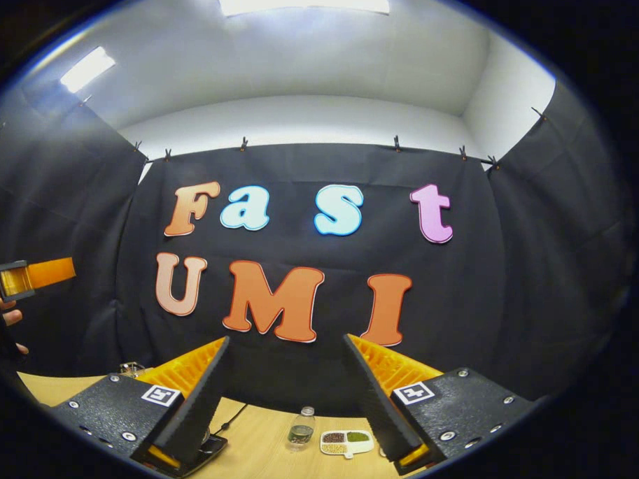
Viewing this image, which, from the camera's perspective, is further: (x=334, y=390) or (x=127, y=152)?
(x=127, y=152)

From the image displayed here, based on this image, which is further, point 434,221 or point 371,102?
point 371,102

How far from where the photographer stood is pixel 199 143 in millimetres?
1744

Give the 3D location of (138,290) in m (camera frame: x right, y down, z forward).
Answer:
(-0.760, 0.253, 0.707)

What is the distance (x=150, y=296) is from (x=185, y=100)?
2.621m

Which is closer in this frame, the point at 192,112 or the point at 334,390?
the point at 334,390

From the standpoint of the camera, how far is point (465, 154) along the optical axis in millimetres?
867

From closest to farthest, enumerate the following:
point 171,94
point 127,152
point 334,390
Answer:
point 334,390 → point 127,152 → point 171,94

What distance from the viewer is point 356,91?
6.623 ft

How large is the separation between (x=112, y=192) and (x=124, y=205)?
109 mm

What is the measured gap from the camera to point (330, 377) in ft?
2.006

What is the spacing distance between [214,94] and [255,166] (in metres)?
2.091

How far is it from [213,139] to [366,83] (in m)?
1.774

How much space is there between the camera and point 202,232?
79.1 cm

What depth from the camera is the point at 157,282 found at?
714 mm

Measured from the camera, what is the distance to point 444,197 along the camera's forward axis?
2.528 ft

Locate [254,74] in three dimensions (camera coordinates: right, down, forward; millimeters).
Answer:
(-600, -2024, 1708)

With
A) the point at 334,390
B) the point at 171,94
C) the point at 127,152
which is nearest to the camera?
the point at 334,390

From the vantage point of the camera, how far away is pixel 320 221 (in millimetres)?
769

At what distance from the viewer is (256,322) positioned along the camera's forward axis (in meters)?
0.673

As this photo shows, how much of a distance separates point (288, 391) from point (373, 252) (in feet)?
2.013

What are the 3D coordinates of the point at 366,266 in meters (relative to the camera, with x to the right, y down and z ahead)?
(0.153, 0.099, 0.710)

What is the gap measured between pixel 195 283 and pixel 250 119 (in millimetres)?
1926
